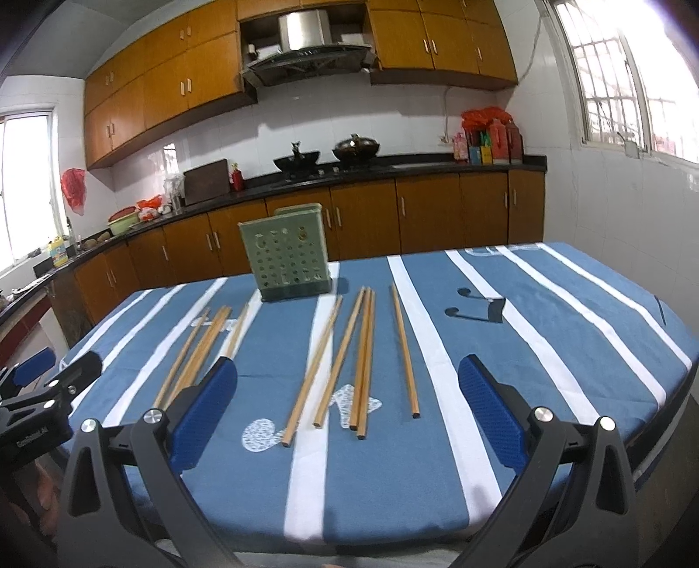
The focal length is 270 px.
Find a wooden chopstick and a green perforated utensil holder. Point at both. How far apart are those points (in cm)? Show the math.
Wooden chopstick: pixel (292, 424), depth ≈ 21.8 cm
Green perforated utensil holder: pixel (285, 245), depth ≈ 41.5 cm
Gap in the image plane ≈ 19.7 cm
Depth gap = 41.5 - 21.8 = 19.7 cm
Straight-line distance = √(gap in the image plane² + depth gap²) = √(19.7² + 19.7²) = 27.9 cm
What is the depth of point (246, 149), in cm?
179.3
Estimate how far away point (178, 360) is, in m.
0.31
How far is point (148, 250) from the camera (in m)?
1.48
